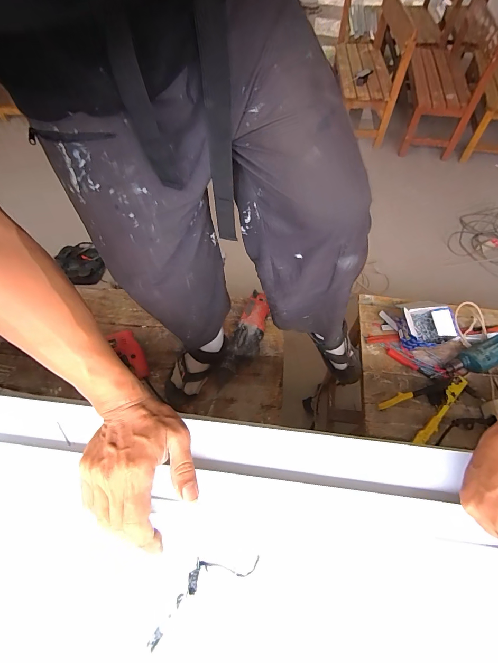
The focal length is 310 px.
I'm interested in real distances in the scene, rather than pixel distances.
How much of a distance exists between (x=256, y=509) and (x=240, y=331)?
1.015 meters

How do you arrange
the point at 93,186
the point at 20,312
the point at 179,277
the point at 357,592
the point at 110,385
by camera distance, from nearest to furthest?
the point at 20,312, the point at 110,385, the point at 93,186, the point at 179,277, the point at 357,592

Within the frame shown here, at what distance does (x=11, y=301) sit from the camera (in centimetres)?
26.9

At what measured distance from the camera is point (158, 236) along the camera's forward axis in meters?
0.503

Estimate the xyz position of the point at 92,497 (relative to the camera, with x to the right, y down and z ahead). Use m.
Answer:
(-0.152, 0.162, 0.298)

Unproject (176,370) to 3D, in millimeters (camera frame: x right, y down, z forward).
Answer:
(-219, 120, 931)

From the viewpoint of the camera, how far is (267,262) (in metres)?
0.555

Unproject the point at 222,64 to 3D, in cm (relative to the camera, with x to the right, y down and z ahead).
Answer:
(-3.1, -31.2, 35.6)

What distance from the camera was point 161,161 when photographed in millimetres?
403

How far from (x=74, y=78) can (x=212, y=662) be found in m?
1.785

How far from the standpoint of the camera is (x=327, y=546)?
4.453 feet

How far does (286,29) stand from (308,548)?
66.13 inches

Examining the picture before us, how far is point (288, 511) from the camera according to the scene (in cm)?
146.8

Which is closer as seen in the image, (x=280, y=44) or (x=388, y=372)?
(x=280, y=44)

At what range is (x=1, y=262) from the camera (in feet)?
0.878

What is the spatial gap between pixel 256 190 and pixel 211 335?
0.470 meters

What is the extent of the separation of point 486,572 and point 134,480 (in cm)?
153.8

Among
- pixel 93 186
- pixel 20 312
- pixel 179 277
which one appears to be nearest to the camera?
pixel 20 312

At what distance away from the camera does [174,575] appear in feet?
4.393

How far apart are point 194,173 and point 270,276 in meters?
0.220

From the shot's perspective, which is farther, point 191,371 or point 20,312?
point 191,371

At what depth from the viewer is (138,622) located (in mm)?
1313

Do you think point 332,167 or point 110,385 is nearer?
point 110,385
